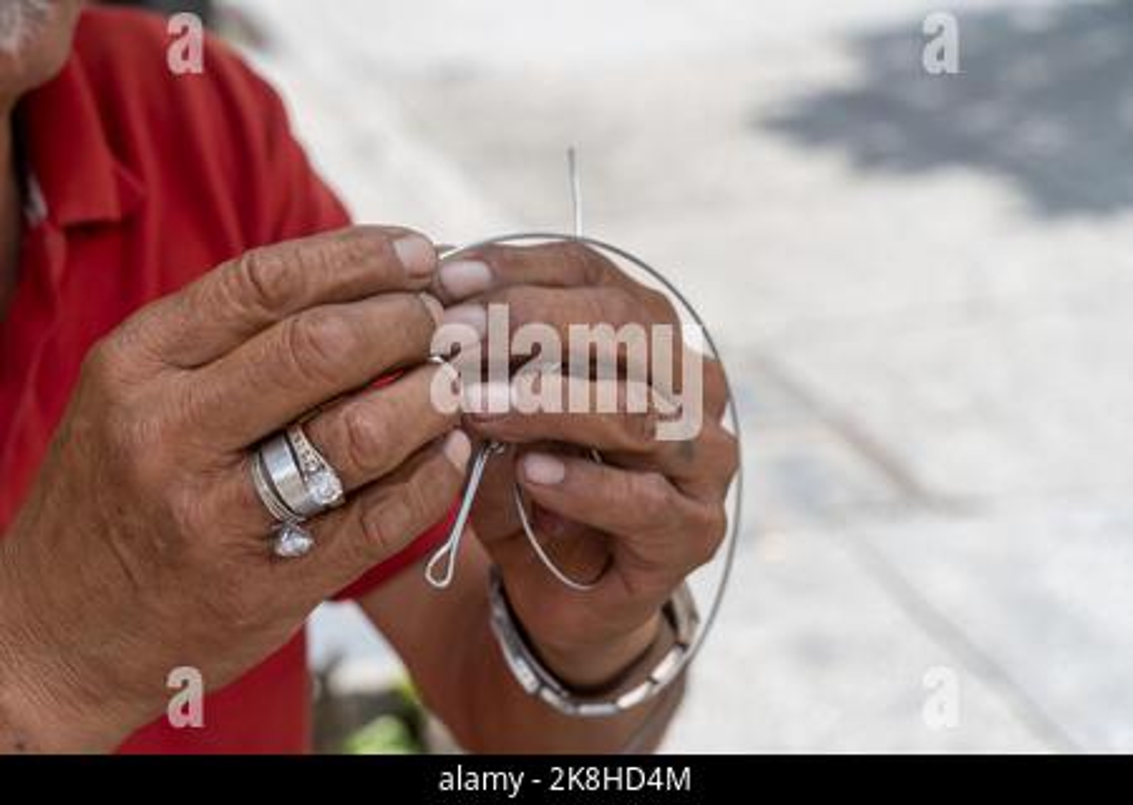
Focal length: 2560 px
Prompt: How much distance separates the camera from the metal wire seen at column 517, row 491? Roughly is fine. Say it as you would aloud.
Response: Seven hundred twelve millimetres

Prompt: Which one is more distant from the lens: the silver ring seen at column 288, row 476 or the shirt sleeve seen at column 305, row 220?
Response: The shirt sleeve

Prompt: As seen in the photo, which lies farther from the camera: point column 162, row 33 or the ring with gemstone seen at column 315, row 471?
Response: Point column 162, row 33

